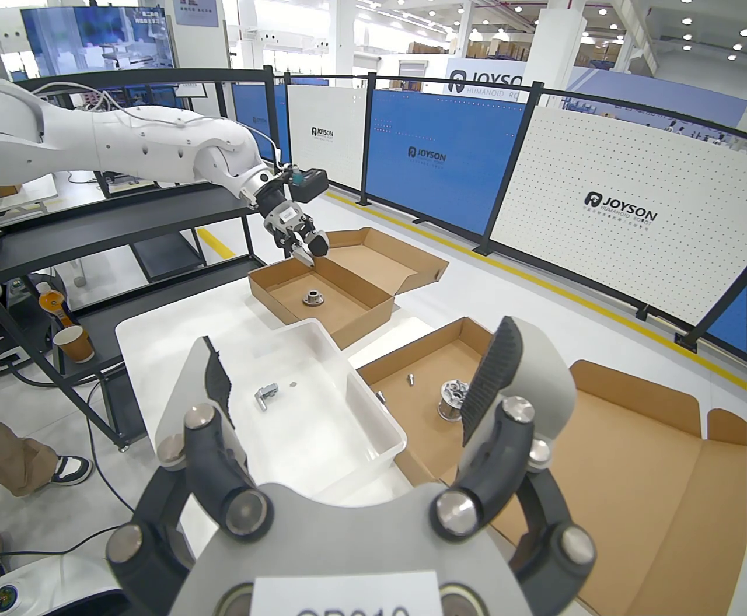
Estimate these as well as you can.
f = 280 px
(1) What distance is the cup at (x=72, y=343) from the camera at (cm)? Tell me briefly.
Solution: From the lens, the cup at (x=72, y=343) is about 71.7 cm away.
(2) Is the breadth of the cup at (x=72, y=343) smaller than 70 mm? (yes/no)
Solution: no
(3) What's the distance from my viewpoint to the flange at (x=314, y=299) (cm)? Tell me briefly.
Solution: Along the camera's viewing axis, the flange at (x=314, y=299) is 68.9 cm out.
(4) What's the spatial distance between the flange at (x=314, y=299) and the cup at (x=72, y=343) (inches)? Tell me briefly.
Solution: The distance separating the flange at (x=314, y=299) and the cup at (x=72, y=343) is roughly 26.4 in.
